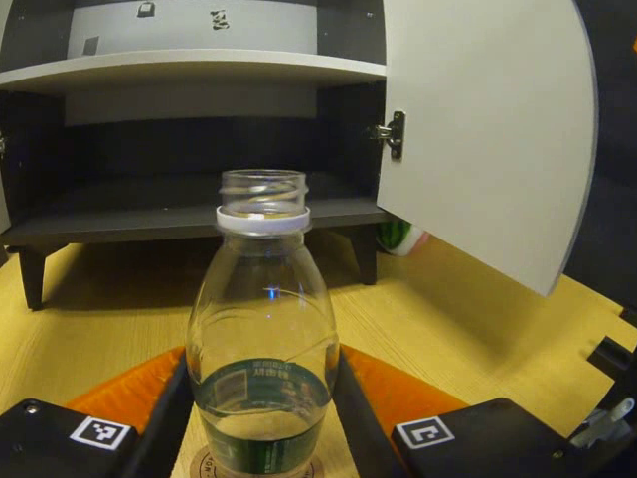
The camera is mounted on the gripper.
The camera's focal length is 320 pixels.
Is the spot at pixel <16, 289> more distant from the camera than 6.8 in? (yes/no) Yes
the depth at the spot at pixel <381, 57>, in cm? 35.2
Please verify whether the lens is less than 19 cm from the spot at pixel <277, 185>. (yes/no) Yes
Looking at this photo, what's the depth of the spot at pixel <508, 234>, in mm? 235
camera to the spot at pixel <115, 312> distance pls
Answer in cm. 32.9
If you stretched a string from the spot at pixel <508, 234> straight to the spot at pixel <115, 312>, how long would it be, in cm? 43.4
